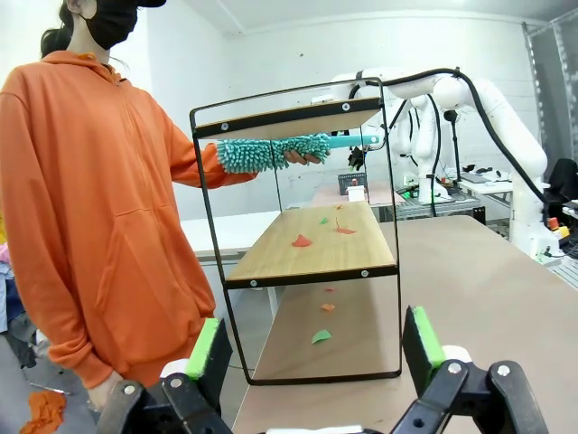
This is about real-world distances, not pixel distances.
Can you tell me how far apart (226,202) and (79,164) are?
2.625 m

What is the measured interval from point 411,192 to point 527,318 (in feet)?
7.123

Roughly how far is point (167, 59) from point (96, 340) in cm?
218.7

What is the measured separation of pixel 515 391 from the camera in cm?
7.3

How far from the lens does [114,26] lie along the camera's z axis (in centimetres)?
43.5

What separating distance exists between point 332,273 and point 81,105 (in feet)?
1.474

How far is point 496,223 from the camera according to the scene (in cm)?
322.5

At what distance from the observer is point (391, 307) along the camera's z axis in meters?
0.561

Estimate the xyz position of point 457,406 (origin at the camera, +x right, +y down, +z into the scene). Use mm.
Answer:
(52, 55, 86)

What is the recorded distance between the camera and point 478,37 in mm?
3006

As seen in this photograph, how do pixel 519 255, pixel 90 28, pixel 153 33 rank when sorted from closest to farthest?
pixel 90 28 < pixel 519 255 < pixel 153 33

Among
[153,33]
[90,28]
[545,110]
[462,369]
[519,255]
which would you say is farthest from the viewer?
[545,110]

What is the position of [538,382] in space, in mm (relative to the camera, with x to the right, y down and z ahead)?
(303, 185, 295)

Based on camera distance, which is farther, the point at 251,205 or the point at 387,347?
the point at 251,205

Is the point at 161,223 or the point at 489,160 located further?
the point at 489,160

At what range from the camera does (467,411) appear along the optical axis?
8.6cm

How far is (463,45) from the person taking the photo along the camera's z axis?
306.8 cm

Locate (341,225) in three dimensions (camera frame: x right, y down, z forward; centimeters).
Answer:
(7.6, -1.3, 53.2)

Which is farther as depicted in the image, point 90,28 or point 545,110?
point 545,110

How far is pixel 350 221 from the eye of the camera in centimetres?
54.8

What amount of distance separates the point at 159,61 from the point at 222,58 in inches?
56.85

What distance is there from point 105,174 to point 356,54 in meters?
3.520

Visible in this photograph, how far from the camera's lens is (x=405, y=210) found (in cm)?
206.9
